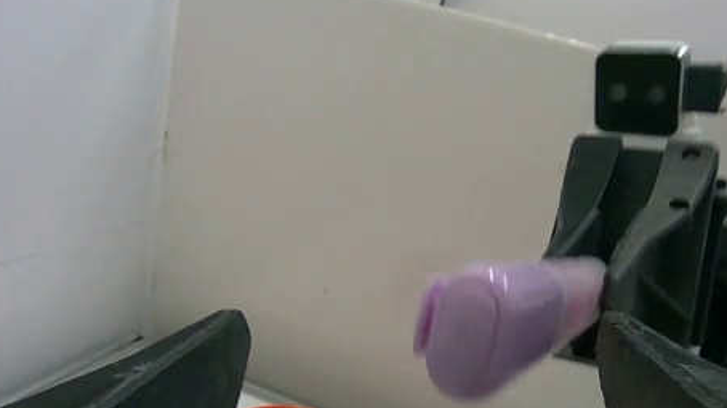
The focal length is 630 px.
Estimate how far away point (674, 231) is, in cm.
23.3
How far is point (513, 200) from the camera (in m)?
0.774
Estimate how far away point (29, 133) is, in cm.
65.5
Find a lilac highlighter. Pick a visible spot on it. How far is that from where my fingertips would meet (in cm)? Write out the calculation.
Where the fingertips would meet: pixel (418, 323), depth ~ 14.9 cm
Lilac highlighter: pixel (490, 319), depth ~ 9.9 cm
Ahead = object depth - fingertip depth = 9.9 - 14.9 = -5.0 cm
Right of the fingertips ~ 1.3 cm
Down from the fingertips ~ -0.6 cm
Distance = sqrt(ahead**2 + right**2 + down**2) = sqrt((-5.0)**2 + 1.3**2 + (-0.6)**2) = 5.2 cm
